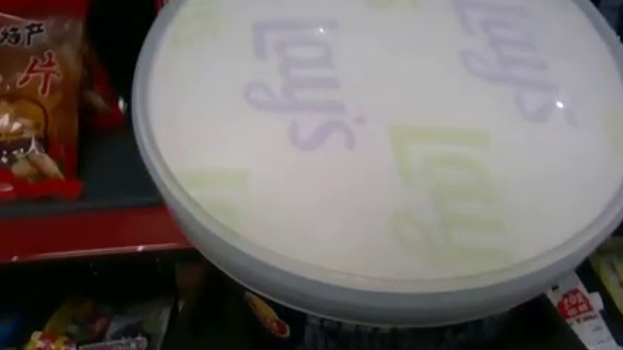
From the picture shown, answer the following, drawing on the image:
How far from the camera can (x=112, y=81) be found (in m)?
0.600

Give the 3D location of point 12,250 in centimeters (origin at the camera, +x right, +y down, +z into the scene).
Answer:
(-26.6, 6.8, 42.2)

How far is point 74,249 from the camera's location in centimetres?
41.8

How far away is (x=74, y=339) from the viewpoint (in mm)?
764

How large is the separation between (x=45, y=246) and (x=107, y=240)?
0.185ft

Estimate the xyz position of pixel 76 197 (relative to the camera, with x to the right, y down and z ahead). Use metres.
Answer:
(-0.214, 0.021, 0.435)

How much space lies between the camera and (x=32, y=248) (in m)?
0.421

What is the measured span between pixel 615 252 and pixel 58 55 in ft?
3.048

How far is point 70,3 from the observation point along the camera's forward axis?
1.735ft

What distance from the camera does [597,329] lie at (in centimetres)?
74.1

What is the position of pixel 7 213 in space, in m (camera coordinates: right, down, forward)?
(-0.272, 0.035, 0.428)

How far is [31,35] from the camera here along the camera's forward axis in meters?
0.497

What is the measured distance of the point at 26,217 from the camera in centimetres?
42.1

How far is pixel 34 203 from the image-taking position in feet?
1.427
